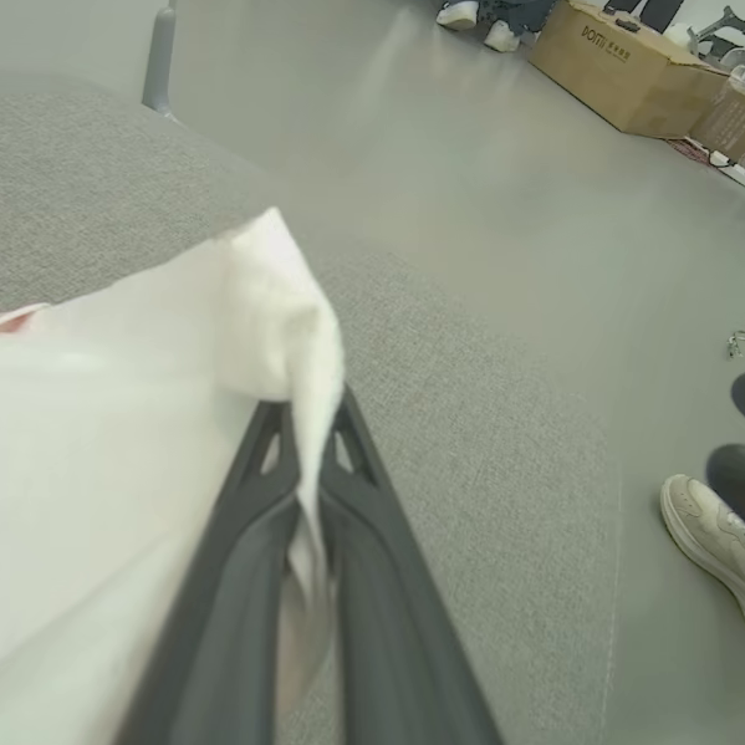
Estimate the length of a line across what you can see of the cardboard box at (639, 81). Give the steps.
True size: about 67.7 cm
Edges: (546, 25), (698, 117)
Size in pixels = sqrt((698 - 546)^2 + (117 - 25)^2) = 178 px
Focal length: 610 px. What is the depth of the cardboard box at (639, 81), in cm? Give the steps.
Distance = focal length * true size / size in pixels = 610 * 67.7 / 178 = 232.0 cm
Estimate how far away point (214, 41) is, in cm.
170.1
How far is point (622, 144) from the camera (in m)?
2.195
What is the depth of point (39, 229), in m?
0.287
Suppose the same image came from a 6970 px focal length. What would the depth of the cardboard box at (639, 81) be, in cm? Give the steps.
Distance = focal length * true size / size in pixels = 6970 * 67.7 / 178 = 2650.9 cm
